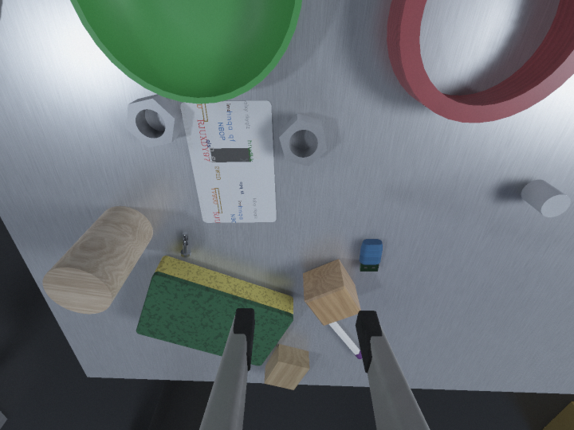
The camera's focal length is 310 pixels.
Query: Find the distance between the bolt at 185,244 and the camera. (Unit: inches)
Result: ~9.3 in.
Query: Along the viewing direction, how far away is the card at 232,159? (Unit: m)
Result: ~0.204 m.
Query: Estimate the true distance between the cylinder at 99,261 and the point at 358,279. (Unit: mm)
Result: ~188 mm.
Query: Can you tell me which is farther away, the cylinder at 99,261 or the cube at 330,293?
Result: The cube.
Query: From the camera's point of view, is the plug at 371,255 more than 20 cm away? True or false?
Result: True.
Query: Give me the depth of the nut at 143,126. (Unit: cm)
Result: ~18.6 cm.
